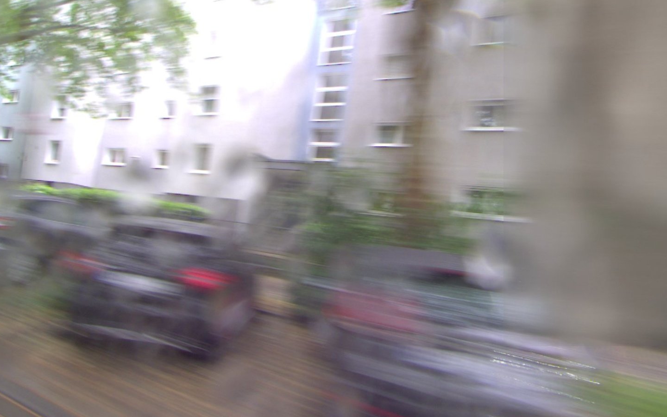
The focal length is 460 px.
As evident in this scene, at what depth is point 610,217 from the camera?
13.8 m

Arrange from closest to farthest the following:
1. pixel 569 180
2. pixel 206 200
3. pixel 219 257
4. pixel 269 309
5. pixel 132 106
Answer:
1. pixel 219 257
2. pixel 269 309
3. pixel 569 180
4. pixel 206 200
5. pixel 132 106

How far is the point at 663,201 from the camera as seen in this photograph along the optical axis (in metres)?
12.8

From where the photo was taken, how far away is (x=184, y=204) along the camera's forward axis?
2210cm

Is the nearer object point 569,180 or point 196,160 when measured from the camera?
point 569,180

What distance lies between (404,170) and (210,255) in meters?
3.68

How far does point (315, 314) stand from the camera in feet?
23.4

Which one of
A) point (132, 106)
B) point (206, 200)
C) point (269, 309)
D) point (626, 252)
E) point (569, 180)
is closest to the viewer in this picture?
point (269, 309)

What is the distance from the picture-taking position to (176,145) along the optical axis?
2281cm

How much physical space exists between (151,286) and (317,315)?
372 cm

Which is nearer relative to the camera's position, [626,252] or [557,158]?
[626,252]

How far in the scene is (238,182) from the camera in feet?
67.7

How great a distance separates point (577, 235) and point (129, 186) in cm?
2290

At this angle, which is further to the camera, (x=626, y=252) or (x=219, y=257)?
(x=626, y=252)

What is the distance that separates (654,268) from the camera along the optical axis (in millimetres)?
12667

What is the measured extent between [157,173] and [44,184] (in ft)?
28.2

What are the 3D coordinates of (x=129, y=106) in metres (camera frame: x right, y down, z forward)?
(-12.46, -5.98, 27.59)

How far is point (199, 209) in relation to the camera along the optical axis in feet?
70.5

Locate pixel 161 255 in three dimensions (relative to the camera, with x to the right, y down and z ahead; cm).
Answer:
(-170, 45, 440)

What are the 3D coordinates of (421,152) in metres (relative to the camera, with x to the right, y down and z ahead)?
(1.32, -0.81, 7.09)

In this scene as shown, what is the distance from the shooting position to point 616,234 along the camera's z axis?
44.8 feet

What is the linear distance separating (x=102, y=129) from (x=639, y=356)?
94.8 feet

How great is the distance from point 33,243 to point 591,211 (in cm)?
1400
